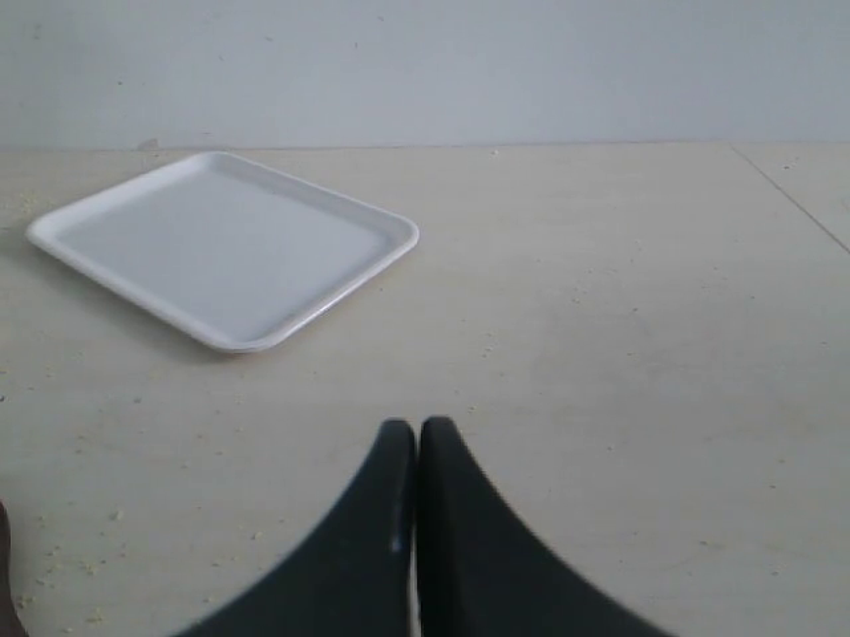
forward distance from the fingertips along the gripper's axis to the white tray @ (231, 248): 382mm
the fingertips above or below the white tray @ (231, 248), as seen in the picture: below
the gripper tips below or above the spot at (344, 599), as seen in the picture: above
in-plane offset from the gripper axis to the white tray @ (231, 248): left 141mm; down 73mm
